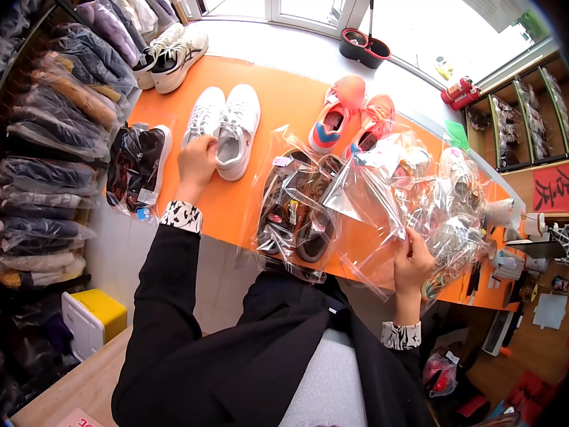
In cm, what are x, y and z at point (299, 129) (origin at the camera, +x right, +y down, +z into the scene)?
(4.5, -24.7, 60.9)

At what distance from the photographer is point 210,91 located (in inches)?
21.62

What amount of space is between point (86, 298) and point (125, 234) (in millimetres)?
627

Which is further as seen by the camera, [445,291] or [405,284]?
[445,291]

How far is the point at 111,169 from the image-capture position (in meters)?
0.509

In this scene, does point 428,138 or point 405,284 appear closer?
point 405,284

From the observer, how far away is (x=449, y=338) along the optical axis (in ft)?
3.560

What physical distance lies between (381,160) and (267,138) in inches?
12.75

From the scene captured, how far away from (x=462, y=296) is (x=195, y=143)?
1.112 meters

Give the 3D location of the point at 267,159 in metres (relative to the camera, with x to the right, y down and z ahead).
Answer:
(-0.046, -0.152, 0.602)

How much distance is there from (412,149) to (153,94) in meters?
0.874

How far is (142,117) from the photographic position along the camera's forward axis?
59.2 centimetres

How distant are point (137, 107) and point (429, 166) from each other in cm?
103.8

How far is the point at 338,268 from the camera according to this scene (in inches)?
24.17

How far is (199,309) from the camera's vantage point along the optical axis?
4.537 ft

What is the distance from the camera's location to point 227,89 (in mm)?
609

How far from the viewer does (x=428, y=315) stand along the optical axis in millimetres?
1711

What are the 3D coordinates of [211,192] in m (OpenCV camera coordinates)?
(-0.218, -0.064, 0.628)

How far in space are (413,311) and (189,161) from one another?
512mm

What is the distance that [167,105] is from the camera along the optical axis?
23.73 inches
